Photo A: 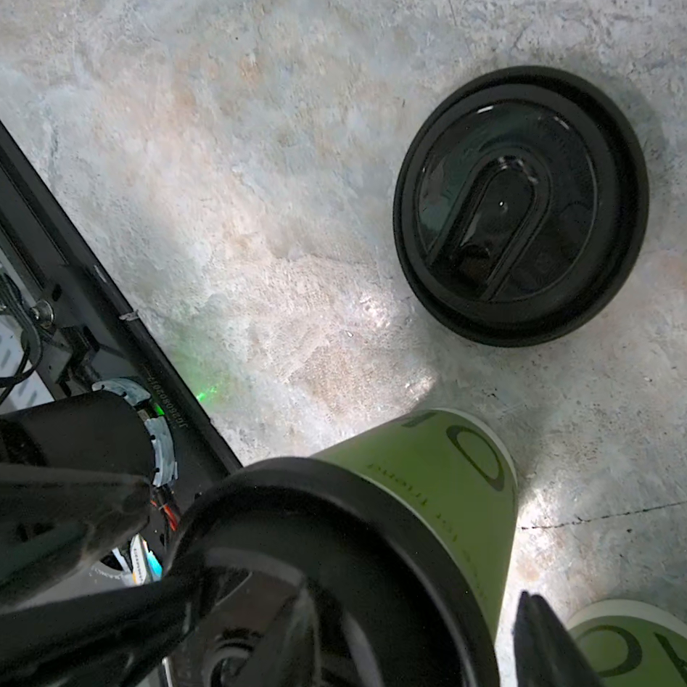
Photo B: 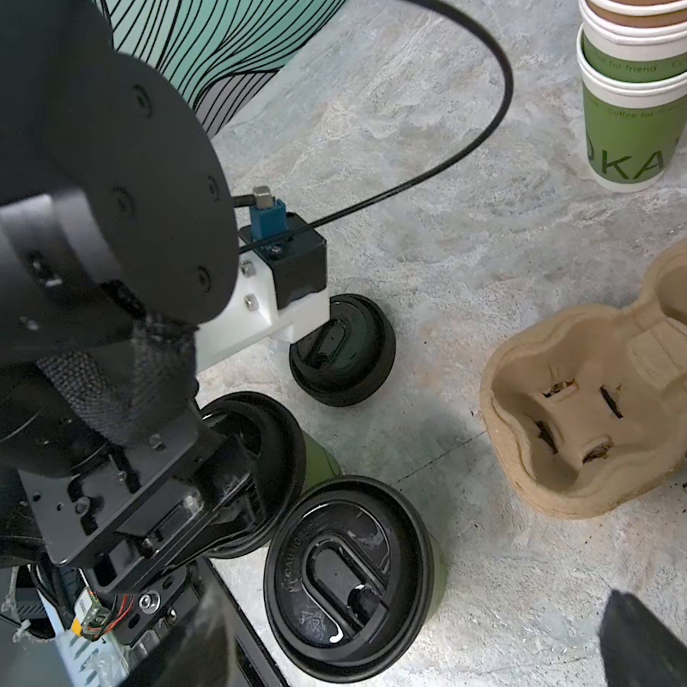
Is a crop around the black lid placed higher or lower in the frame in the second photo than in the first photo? lower
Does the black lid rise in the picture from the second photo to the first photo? yes
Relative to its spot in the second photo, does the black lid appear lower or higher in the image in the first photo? higher
